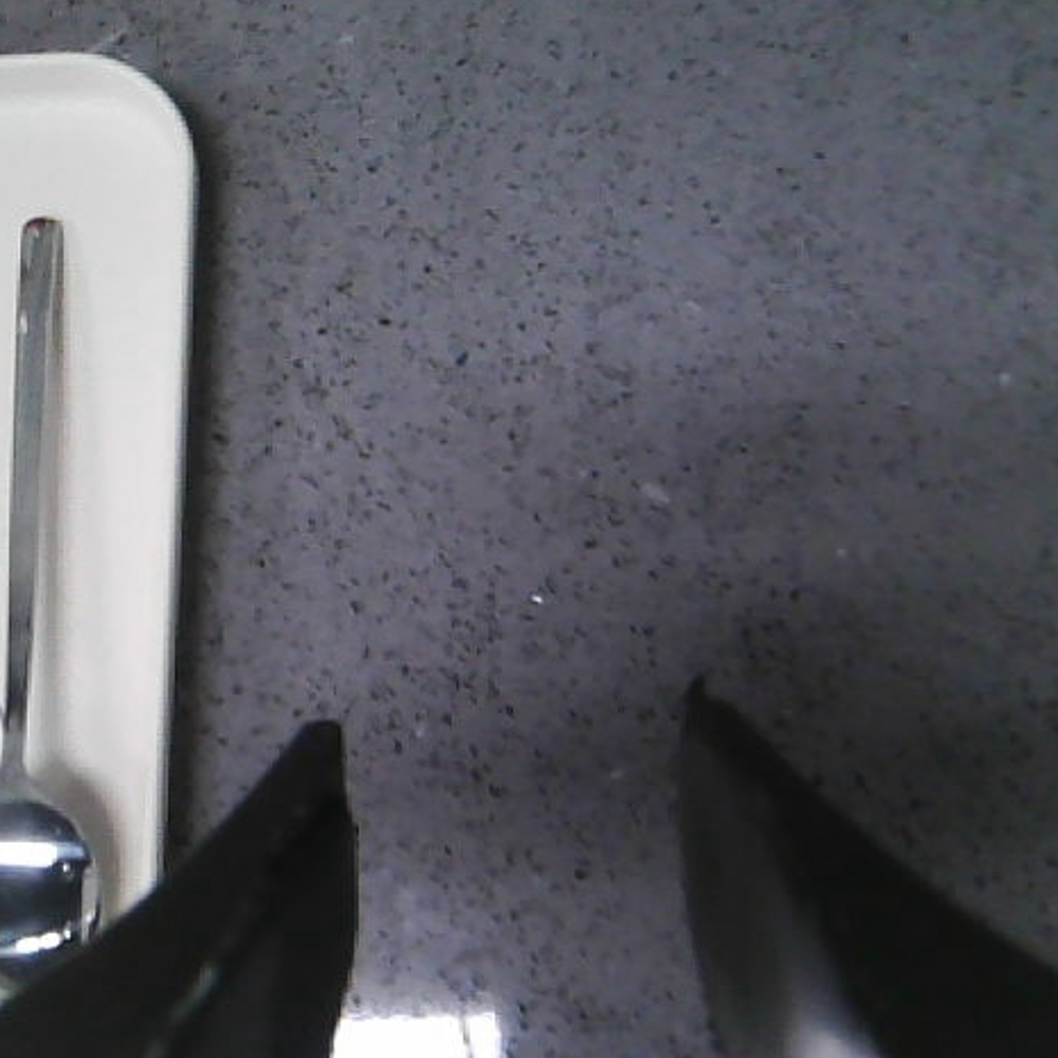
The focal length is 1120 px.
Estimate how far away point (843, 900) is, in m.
0.077
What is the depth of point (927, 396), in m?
0.267
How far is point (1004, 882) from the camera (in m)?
0.238
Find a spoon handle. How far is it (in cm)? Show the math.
Position in the image: (39, 275)
Edge pixels: (11, 764), (44, 218)
Span in the image = √((44 − 11)² + (764 − 218)²) = 547 px
Actual span ≈ 13.4 cm
Distance from the camera = focal length × actual span ÷ span in the image = 1120 × 13.4 ÷ 547 = 27.4 cm
